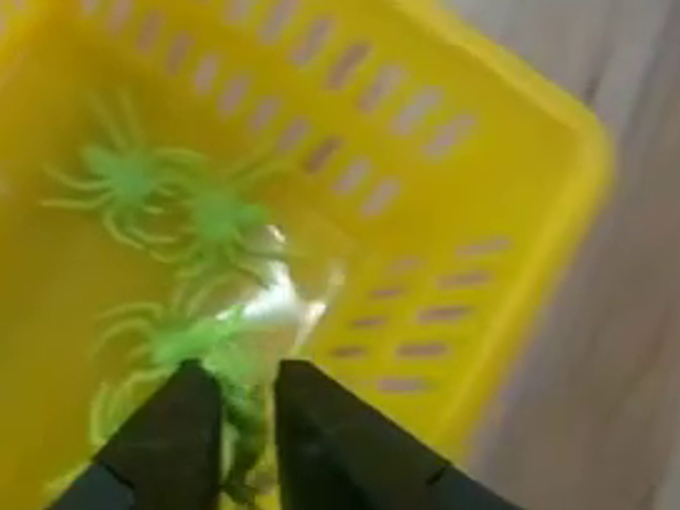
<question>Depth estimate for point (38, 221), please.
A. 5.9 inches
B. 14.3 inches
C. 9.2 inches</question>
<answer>A</answer>
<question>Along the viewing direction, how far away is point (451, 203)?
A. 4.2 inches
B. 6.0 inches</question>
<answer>B</answer>
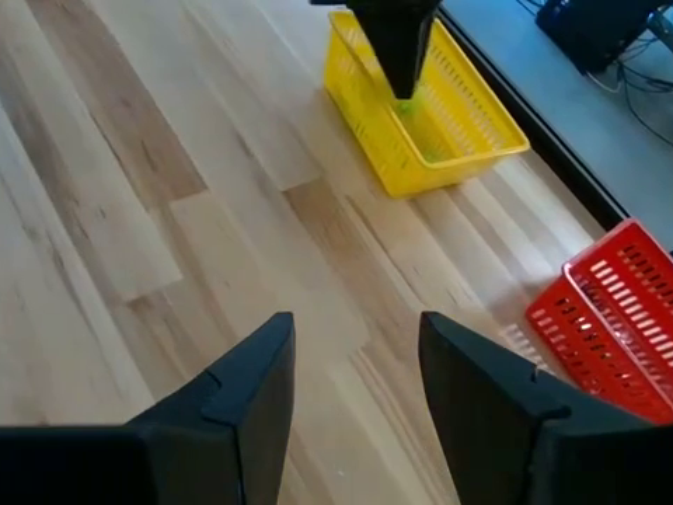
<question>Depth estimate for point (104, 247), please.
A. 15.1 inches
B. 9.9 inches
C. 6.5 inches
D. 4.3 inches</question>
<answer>B</answer>
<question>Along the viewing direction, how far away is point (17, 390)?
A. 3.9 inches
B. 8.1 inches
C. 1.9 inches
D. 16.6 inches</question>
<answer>B</answer>
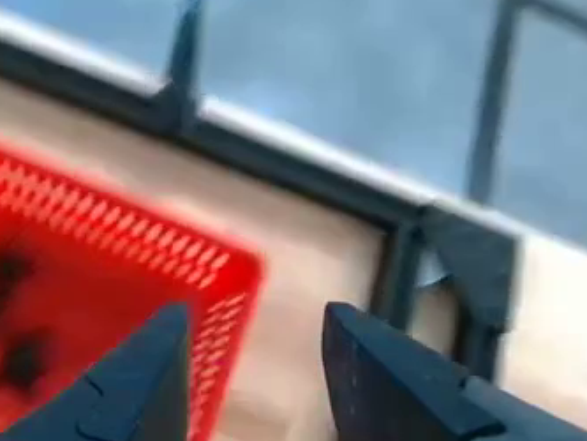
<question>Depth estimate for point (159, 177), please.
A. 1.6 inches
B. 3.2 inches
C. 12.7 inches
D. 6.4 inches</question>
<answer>C</answer>
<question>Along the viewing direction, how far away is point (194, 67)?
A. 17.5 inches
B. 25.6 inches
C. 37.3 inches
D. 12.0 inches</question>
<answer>D</answer>
